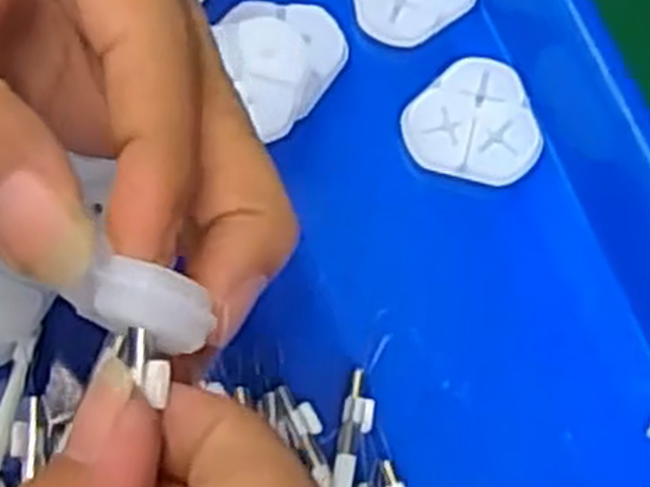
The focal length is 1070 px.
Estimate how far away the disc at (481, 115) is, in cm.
30.3
